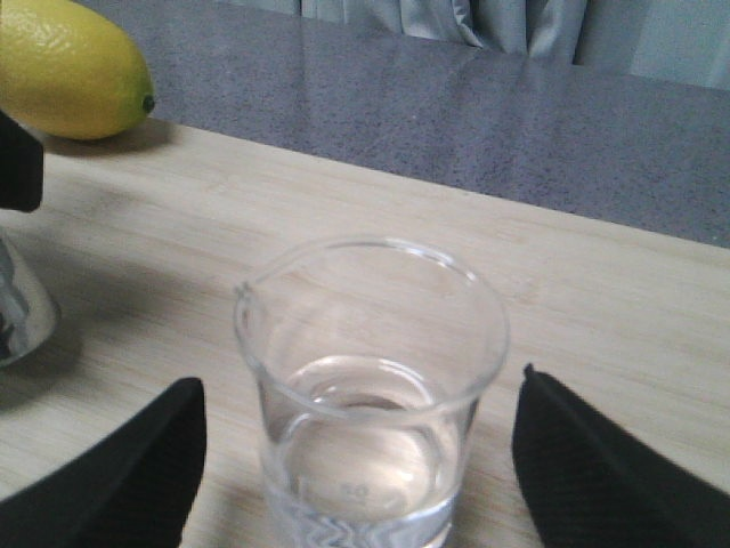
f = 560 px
[request] Say whether the point at (325, 29) sits closer to the lens than the point at (664, 345) does.
[reply] No.
[request] Say whether the point at (177, 86) sits closer to the lens than the point at (116, 284) does.
[reply] No.
[request] Say whether the point at (500, 227) sits closer to the lens than the point at (359, 341) does.
[reply] No.
[request] For this image, determine the depth of the point at (366, 307). Roughly is fine. Tell me briefly.
[reply] 0.19 meters, roughly.
